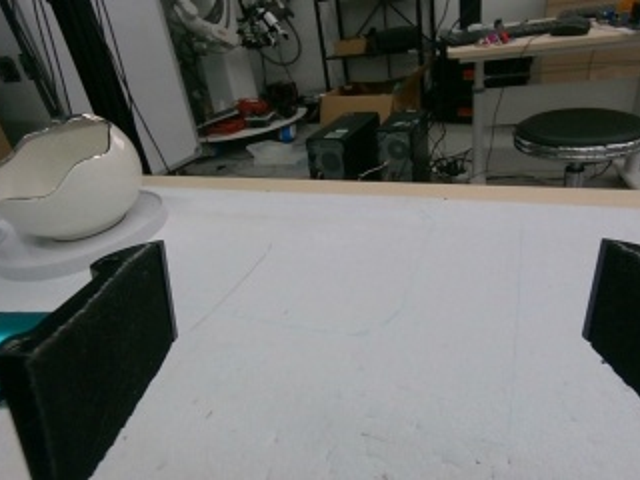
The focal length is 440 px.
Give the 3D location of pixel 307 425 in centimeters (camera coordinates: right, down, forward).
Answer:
(-0.6, 9.3, 21.8)

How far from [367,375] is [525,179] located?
189.0 cm

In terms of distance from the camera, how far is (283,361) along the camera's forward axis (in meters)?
0.259

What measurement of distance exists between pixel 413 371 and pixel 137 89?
262.0 cm

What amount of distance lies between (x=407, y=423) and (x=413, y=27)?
2.954 m

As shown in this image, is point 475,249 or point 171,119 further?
point 171,119

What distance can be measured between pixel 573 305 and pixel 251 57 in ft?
11.576

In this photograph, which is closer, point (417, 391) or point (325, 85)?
point (417, 391)

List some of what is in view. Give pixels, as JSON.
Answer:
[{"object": "white egg-shaped bowl", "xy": [63, 181]}]

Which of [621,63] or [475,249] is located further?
[621,63]

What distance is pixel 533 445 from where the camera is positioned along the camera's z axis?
0.189 metres

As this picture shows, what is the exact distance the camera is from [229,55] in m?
3.034

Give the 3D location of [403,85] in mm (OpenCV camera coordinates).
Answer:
(487, -906, 2526)

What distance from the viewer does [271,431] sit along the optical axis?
218mm

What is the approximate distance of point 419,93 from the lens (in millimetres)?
2738

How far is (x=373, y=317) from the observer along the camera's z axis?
0.922ft

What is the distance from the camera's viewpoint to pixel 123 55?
7.710 ft

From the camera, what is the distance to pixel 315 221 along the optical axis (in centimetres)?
41.4
